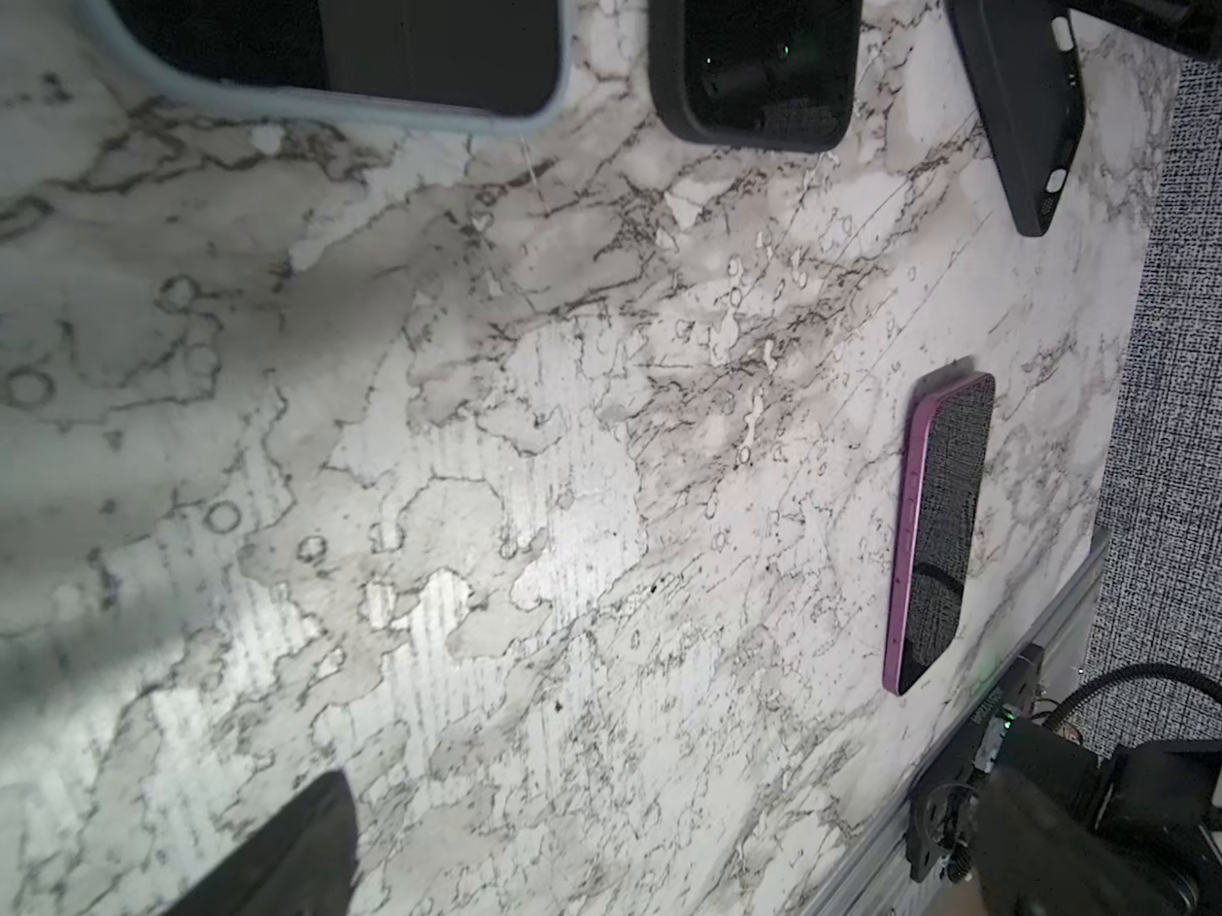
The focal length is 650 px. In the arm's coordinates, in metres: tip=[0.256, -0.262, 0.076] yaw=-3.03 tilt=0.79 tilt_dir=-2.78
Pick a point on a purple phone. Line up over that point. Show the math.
Purple phone: pixel (948, 433)
Spot straight below the gripper: (427, 618)
Gap right in the image: about 0.242 m
Gap up in the image: about -0.006 m (measured in the arm's xy plane; from this camera angle, the point appears above the landing spot)
Image right, in the arm's axes = (cos(yaw), sin(yaw)) = (cos(-3.03), sin(-3.03)) = (-0.994, -0.111)
Image up, in the arm's axes = (-sin(yaw), cos(yaw)) = (0.111, -0.994)
Move = gap right * image right + gap up * image up = 0.242 * (-0.994, -0.111) + (-0.006) * (0.111, -0.994) = (-0.241, -0.021) m
Target = tip + move = (0.256, -0.262) + (-0.241, -0.021) = (0.015, -0.283) m
Distance to move = sqrt((-0.241)^2 + (-0.021)^2) = 0.242 m
Lined up to begin with (within 0.02 m)? 0.242 >= 0.02, so no
